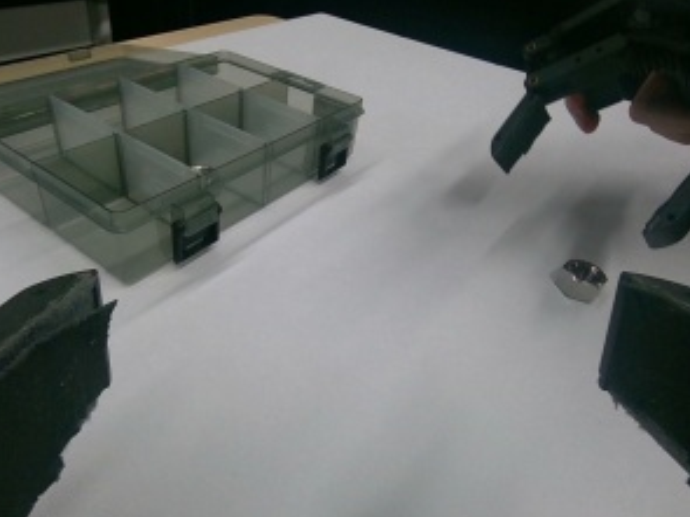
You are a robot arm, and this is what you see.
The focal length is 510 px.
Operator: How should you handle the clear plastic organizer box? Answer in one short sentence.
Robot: Grip it gently by its sides and keep it level so the thin plastic doesn't crack and nothing inside shifts.
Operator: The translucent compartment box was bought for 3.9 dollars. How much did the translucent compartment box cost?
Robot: 3.9 dollars
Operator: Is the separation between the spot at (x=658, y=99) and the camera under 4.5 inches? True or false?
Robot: false
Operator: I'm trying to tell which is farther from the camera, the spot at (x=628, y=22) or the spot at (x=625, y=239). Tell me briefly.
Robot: The spot at (x=625, y=239) is deeper.
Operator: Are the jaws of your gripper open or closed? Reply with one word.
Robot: Open
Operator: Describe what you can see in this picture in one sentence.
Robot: A translucent compartment box with black latches and a shiny metal hex nut sit on a white surface, with dark gripper jaws at both edges and a hand holding a black device at the upper right.
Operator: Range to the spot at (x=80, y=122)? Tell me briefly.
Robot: It's about 10.8 inches away.
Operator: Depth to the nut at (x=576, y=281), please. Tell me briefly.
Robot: Roughly 10.6 inches from the viewpoint.
